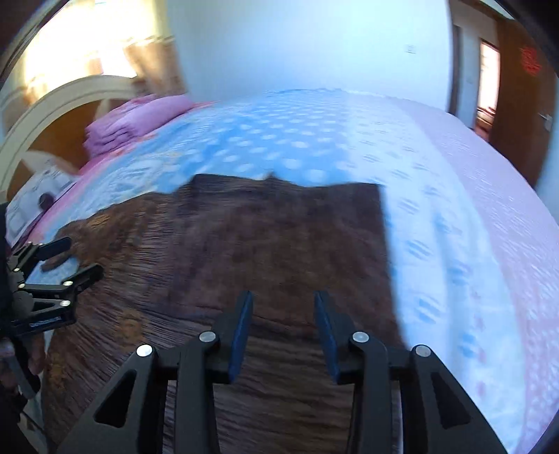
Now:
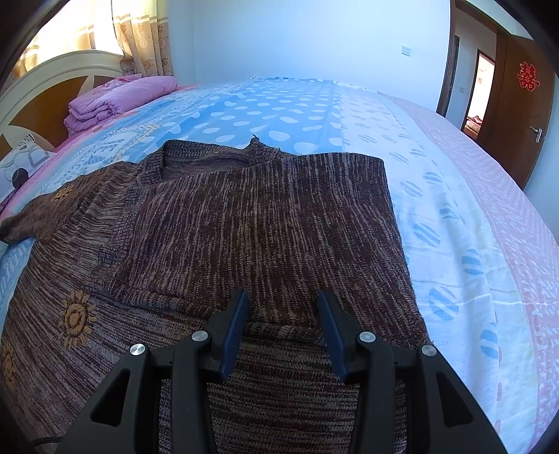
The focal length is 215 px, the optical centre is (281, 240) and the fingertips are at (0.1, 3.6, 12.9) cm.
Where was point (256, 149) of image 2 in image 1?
[272, 184]
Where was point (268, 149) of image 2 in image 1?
[281, 183]
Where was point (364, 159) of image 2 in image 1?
[363, 186]
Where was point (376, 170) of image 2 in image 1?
[373, 196]
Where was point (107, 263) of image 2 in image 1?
[155, 286]
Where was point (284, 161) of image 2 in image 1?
[294, 193]
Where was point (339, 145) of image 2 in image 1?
[344, 169]
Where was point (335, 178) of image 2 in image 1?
[336, 206]
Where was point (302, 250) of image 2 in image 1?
[307, 269]
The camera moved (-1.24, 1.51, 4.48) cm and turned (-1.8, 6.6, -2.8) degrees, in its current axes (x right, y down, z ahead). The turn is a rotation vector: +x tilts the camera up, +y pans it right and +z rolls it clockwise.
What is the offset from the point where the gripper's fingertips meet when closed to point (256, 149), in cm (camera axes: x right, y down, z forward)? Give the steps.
Same point in image 1: (272, 184)
Lens distortion: too large to triangulate
Depth ~ 20.8 cm
Right of the camera ~ -2.6 cm
Down from the camera ~ -9.3 cm
Offset = (right, down, depth) - fingertips = (-2.6, -9.3, 20.8) - (0.1, 3.6, 12.9) = (-2.7, -12.9, 7.9) cm
Between the fingers? no
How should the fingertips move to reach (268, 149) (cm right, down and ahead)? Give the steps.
Same point in image 1: (281, 183)
Lens distortion: too large to triangulate
Depth ~ 20.6 cm
Right of the camera ~ -1.4 cm
Down from the camera ~ -9.2 cm
Offset = (right, down, depth) - fingertips = (-1.4, -9.2, 20.6) - (0.1, 3.6, 12.9) = (-1.5, -12.8, 7.7) cm
Between the fingers? no
